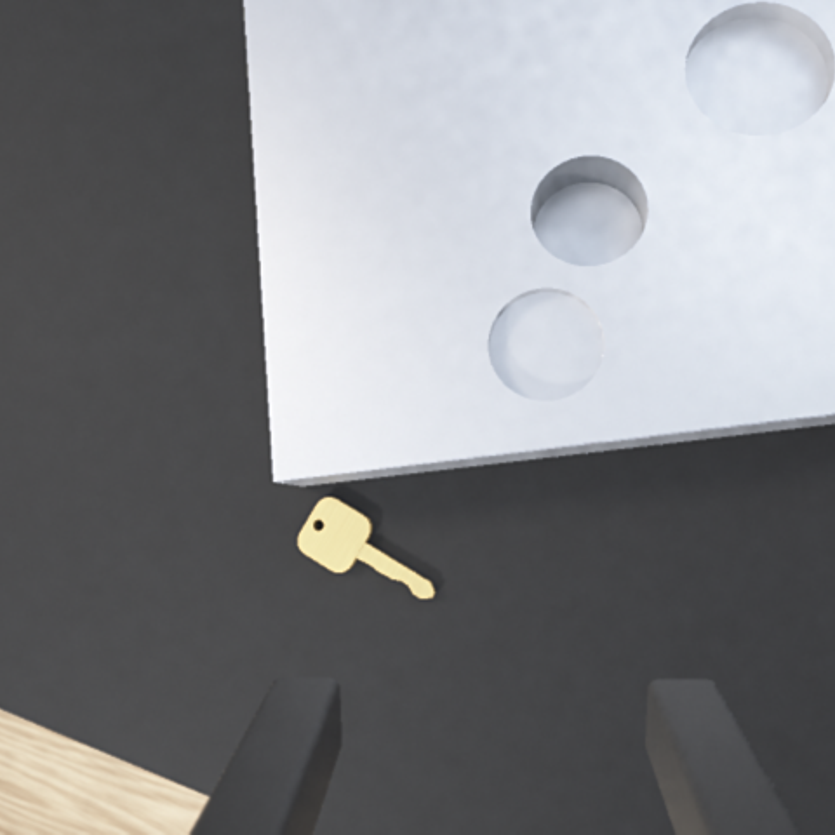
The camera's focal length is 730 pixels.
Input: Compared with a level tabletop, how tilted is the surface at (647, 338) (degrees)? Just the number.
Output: 0
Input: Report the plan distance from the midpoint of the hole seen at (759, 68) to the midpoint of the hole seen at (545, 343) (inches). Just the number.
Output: 4.3
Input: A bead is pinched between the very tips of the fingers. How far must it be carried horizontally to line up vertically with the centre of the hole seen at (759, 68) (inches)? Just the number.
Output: 7.5
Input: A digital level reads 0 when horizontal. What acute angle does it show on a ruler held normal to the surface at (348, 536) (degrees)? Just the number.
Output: 90
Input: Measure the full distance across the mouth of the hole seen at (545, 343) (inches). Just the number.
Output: 1.4
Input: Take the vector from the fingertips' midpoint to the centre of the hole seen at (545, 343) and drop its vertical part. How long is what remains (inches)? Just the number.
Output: 3.5
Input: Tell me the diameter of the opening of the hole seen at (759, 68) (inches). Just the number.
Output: 1.8
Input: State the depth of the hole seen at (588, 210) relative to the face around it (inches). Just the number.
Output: 0.7
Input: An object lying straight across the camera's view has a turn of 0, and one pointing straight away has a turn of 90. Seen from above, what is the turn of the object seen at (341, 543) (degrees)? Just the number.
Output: 31
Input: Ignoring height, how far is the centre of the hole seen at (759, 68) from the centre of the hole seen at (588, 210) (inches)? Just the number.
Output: 2.7
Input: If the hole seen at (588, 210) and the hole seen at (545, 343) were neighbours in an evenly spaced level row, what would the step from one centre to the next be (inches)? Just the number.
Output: 1.8
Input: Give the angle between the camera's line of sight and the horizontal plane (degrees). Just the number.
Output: 76
